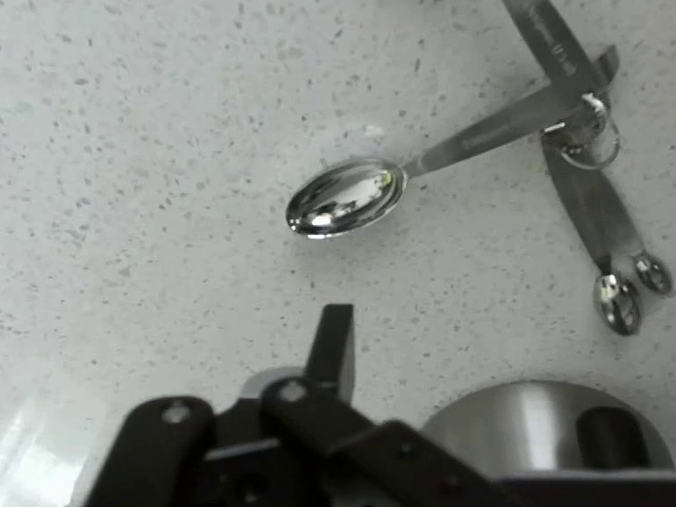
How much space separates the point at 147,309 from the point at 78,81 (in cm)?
11.4

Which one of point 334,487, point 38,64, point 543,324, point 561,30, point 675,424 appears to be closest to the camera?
point 334,487

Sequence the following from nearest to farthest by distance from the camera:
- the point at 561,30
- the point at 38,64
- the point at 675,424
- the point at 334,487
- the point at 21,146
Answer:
the point at 334,487 → the point at 561,30 → the point at 38,64 → the point at 21,146 → the point at 675,424

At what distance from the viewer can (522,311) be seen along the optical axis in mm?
307

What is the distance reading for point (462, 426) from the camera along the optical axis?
0.339 meters

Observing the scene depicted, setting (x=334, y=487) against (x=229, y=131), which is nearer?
(x=334, y=487)

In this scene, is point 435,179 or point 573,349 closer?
point 435,179

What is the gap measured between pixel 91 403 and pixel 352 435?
1.007 feet

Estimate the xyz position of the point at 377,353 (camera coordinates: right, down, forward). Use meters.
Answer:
(0.021, 0.051, 0.329)

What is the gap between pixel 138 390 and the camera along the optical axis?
14.11 inches

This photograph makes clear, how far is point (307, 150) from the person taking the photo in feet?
0.859

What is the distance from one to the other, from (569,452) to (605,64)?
0.186m

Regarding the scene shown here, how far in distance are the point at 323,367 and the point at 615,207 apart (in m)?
0.190

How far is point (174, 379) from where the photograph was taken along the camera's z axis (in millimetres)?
351

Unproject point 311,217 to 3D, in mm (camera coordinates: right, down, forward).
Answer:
(-10, -15, 266)

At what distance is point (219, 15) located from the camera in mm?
232

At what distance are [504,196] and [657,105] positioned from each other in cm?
6.9

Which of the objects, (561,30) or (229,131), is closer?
(561,30)

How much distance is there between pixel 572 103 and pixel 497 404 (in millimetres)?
167

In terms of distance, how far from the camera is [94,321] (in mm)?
328

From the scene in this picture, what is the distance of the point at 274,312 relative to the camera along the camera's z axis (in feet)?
1.040

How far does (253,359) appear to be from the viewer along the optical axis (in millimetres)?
338

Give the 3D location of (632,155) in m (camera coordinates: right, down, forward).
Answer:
(0.120, -0.040, 0.252)
